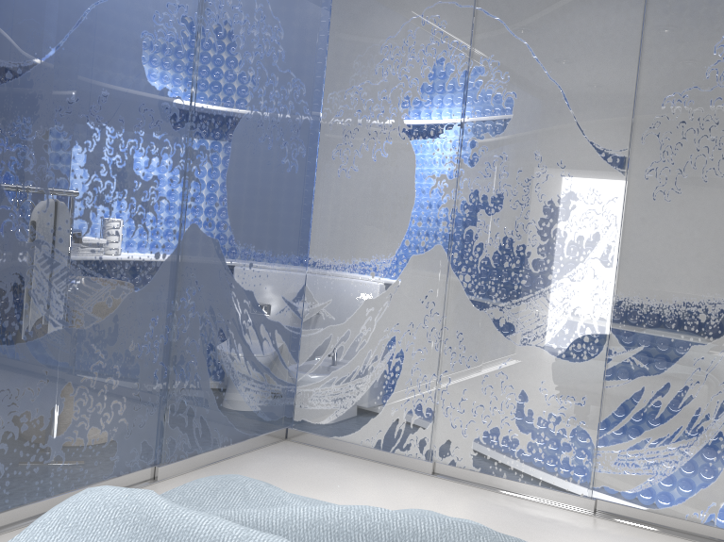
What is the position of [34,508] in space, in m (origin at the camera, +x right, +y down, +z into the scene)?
(-1.30, 0.94, 3.39)

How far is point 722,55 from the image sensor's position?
3.73 m

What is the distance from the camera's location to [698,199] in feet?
12.5

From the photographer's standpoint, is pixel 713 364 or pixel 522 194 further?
pixel 522 194

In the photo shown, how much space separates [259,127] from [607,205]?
179cm

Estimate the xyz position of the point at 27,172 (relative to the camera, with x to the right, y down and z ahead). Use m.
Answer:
(-1.25, -0.37, 3.18)

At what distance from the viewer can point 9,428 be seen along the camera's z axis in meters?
3.24

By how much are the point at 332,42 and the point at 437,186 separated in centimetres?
105

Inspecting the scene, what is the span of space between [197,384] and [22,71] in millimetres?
1705

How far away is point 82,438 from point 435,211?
204 cm

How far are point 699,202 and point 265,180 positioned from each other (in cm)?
216

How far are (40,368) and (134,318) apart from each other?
1.69 feet

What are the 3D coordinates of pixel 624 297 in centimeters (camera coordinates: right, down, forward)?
(126, 13, 396)

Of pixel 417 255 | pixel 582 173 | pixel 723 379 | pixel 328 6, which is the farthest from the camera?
pixel 328 6

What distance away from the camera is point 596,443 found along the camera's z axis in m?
4.01

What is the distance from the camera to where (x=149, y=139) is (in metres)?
3.70

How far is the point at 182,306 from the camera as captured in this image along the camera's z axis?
3974 mm

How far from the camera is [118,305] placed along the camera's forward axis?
12.0 ft

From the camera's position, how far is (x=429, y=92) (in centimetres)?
441

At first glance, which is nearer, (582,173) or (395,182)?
(582,173)

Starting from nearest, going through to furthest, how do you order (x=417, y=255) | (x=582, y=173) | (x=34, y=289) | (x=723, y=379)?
(x=34, y=289) < (x=723, y=379) < (x=582, y=173) < (x=417, y=255)

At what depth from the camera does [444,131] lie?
4.36m

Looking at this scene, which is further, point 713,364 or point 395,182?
point 395,182
